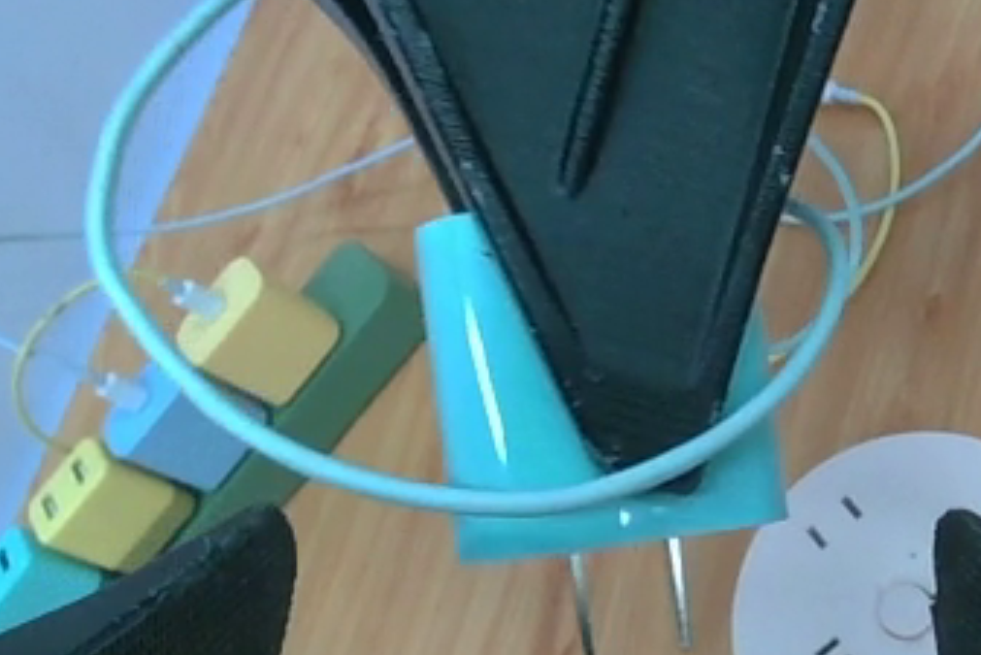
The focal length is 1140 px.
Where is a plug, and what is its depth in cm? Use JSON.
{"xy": [106, 513], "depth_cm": 42.3}
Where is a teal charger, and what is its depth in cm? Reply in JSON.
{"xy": [505, 420], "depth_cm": 13.2}
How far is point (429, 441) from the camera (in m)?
0.44
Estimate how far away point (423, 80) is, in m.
0.12
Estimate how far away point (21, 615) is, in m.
0.42
